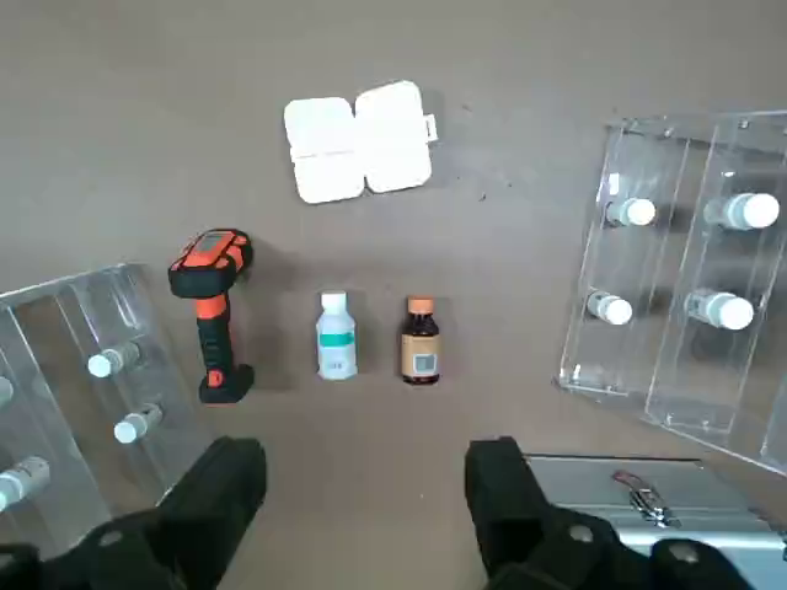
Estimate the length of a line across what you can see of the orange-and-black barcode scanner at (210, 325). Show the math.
Real size ≈ 19.6 cm
Edges: (209, 230), (211, 403)
Size in pixels = √((211 - 209)² + (403 - 230)²) = 173 px
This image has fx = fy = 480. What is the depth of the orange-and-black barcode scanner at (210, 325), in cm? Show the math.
Distance = focal length · real size / size in pixels = 480 · 19.6 / 173 = 54.4 cm
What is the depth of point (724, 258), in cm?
54.3
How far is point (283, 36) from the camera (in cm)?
52.2
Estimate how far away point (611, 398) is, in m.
0.575
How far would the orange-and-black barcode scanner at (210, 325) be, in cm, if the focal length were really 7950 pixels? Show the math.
Distance = focal length · real size / size in pixels = 7950 · 19.6 / 173 = 900.7 cm
